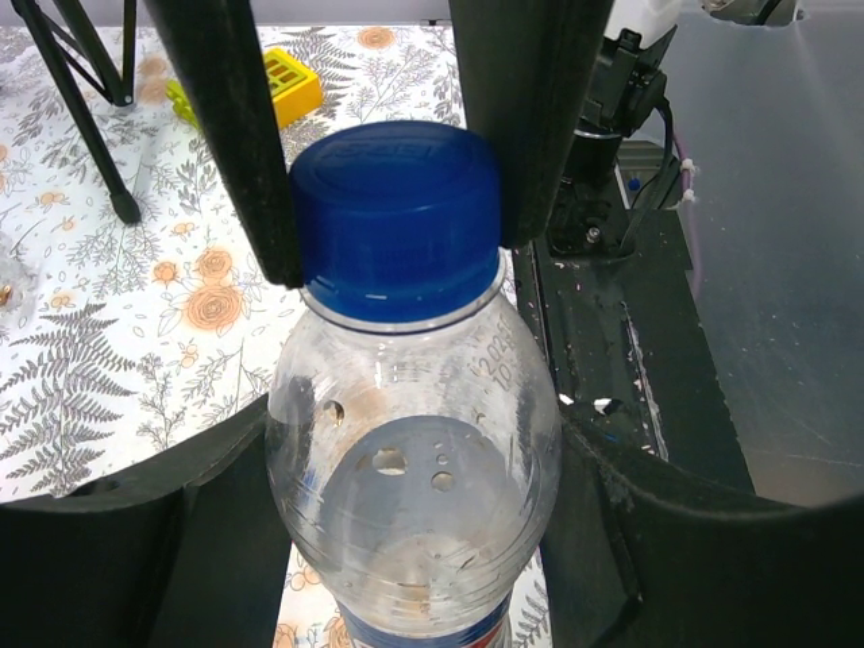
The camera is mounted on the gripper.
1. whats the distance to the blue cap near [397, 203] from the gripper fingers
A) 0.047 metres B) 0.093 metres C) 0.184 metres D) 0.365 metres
B
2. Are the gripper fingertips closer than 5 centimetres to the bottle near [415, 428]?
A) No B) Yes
A
